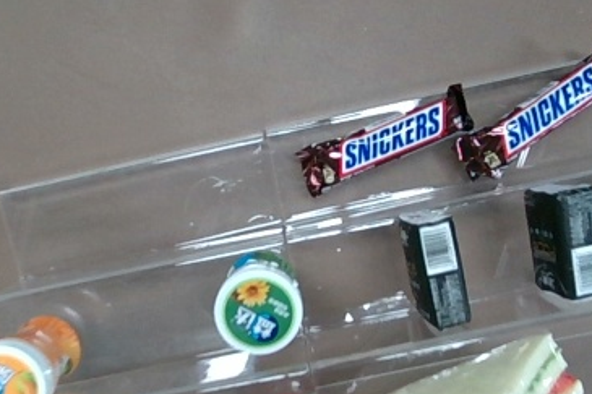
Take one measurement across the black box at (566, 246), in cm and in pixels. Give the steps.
Physical size ≈ 7.5 cm
Opposite edges: (559, 185), (572, 298)
Size in pixels = sqrt((572 - 559)^2 + (298 - 185)^2) = 114 px
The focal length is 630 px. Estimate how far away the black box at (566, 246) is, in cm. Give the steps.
Distance = focal length * physical size / size in pixels = 630 * 7.5 / 114 = 41.4 cm
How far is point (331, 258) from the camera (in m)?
0.553
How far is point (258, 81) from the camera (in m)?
0.534
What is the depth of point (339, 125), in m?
0.536
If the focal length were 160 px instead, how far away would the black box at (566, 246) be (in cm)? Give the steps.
Distance = focal length * physical size / size in pixels = 160 * 7.5 / 114 = 10.5 cm
